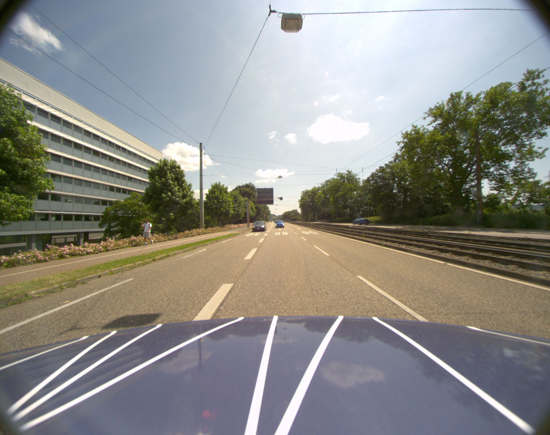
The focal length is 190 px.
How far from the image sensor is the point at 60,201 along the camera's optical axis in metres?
33.7

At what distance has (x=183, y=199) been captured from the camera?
18344 mm

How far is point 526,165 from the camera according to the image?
23157mm

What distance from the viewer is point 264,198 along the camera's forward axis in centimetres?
4090

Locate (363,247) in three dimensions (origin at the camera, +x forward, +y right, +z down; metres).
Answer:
(10.77, 4.88, 1.58)

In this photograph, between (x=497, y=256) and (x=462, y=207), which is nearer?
(x=497, y=256)

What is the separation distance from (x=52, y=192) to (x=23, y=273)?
382 centimetres

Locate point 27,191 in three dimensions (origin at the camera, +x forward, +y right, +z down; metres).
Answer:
(7.90, -10.15, -1.13)

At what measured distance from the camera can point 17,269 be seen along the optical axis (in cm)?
758

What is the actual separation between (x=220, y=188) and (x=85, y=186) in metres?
30.1

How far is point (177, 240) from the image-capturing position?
17.4 meters

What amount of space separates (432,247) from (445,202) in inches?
882

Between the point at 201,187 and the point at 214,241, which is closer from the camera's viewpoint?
the point at 214,241

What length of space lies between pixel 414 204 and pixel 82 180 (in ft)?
203

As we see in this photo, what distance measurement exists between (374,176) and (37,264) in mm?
42821

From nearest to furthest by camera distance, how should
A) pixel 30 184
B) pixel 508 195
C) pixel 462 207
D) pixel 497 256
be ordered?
pixel 497 256
pixel 30 184
pixel 462 207
pixel 508 195

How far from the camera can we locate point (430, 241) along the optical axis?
12.4 m

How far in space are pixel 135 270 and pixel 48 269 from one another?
11.4 feet

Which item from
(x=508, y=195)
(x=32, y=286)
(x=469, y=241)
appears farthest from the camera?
(x=508, y=195)

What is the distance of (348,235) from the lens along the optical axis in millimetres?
18523

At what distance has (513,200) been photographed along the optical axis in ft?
86.6

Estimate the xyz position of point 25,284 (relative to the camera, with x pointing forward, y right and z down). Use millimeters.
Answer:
(5670, -7369, 1886)

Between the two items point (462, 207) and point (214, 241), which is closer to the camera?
point (214, 241)
